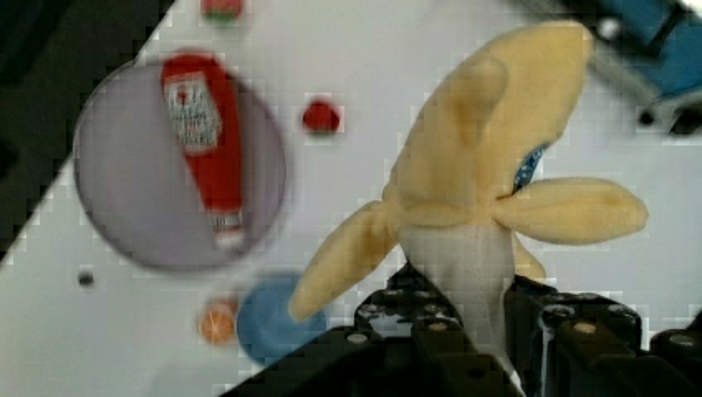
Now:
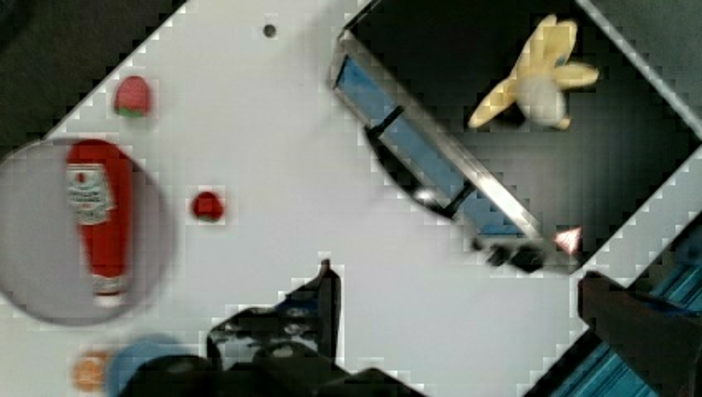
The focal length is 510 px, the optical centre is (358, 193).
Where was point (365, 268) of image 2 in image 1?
out of view
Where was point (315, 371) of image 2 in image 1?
on the gripper
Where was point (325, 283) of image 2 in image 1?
on the gripper
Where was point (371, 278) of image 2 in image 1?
out of view
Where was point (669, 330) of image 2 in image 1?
on the gripper
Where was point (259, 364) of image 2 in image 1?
on the gripper
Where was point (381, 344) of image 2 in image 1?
out of view
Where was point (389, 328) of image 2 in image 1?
out of view
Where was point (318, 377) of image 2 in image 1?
on the gripper
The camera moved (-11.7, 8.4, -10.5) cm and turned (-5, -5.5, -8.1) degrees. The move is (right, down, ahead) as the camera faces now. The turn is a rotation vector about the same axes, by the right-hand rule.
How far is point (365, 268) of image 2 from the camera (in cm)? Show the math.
Match in image 1: out of view, so can't triangulate
Depth by eye ≈ 65.6 cm
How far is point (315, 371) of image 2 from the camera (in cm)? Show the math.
Match in image 1: it moves with the camera, so can't triangulate
Depth by eye ≈ 9.5 cm
